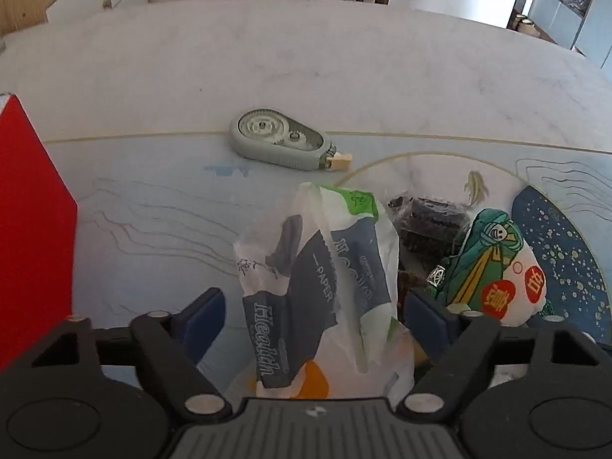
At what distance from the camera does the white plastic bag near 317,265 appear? 13.4 centimetres
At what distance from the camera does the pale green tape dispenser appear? 27.2 centimetres
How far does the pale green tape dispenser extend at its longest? 8.2 centimetres
